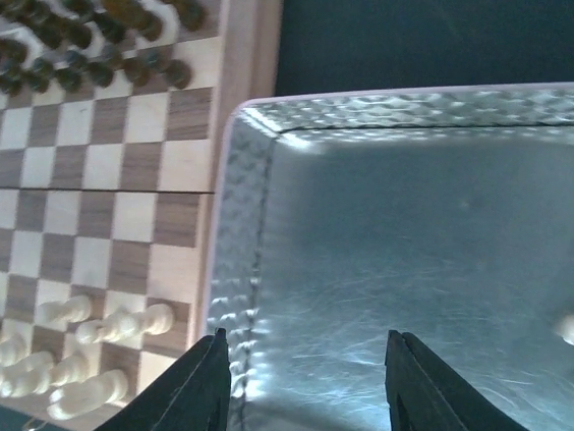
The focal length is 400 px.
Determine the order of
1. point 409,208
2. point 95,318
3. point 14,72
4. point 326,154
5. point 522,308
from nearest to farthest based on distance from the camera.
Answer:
point 522,308
point 409,208
point 326,154
point 95,318
point 14,72

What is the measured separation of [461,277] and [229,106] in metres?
0.14

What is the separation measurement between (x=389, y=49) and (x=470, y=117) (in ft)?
0.20

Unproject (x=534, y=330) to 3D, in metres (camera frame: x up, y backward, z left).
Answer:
(-0.048, -0.164, -0.104)

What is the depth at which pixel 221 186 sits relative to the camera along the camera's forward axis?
181 millimetres

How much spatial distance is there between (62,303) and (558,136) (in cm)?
27.2

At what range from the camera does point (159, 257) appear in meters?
0.22

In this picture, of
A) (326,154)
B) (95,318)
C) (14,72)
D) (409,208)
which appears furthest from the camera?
(14,72)

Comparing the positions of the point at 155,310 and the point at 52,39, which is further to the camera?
the point at 52,39

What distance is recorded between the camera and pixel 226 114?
213 millimetres

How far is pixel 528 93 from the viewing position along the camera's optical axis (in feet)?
0.46

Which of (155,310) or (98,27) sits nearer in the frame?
(155,310)

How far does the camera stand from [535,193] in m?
0.17

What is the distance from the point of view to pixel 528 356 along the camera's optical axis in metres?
0.16

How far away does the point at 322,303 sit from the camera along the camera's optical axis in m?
0.20

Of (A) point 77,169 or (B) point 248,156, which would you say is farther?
(A) point 77,169

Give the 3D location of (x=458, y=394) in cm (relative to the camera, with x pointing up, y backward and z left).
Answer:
(-2.8, -6.1, -2.7)

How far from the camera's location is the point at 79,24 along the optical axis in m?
0.26

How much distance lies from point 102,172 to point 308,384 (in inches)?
6.81

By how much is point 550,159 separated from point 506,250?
4.3 centimetres

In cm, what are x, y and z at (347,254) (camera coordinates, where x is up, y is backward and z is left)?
(-1.9, -20.0, -3.0)

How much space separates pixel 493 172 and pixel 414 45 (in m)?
0.08

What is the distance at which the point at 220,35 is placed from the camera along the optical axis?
0.726ft
